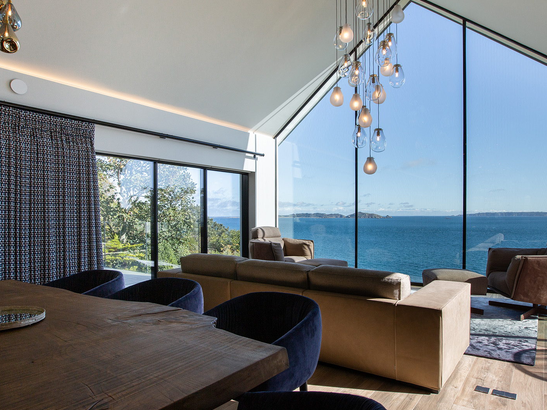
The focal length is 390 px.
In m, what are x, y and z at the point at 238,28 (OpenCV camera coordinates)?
(-0.44, -2.22, 4.80)

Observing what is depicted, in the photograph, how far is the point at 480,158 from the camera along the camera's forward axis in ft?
18.0

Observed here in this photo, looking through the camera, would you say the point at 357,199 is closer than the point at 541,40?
No

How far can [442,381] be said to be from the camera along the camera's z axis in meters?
2.36

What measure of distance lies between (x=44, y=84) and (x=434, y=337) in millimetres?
4312

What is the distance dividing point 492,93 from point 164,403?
241 inches

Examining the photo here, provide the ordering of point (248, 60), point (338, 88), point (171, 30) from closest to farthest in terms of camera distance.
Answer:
point (338, 88)
point (171, 30)
point (248, 60)

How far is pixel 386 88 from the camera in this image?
6.82 m

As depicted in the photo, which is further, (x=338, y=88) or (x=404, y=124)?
(x=404, y=124)

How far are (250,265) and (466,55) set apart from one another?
189 inches

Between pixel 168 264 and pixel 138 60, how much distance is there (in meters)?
2.74

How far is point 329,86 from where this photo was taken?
718 centimetres

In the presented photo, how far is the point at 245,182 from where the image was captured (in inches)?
284

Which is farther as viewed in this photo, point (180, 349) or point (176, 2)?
point (176, 2)

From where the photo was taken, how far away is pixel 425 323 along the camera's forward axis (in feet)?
7.62

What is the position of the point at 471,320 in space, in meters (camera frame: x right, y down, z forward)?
(2.06, 1.20, 4.01)

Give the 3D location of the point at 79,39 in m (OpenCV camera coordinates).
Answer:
(-1.97, -1.68, 3.90)

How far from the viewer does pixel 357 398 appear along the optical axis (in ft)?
3.03

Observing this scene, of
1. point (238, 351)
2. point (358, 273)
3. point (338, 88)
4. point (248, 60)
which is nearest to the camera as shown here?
point (238, 351)

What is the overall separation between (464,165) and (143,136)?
14.9 feet

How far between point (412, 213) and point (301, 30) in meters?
3.36

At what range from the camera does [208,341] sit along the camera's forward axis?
115 cm

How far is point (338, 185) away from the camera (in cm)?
703
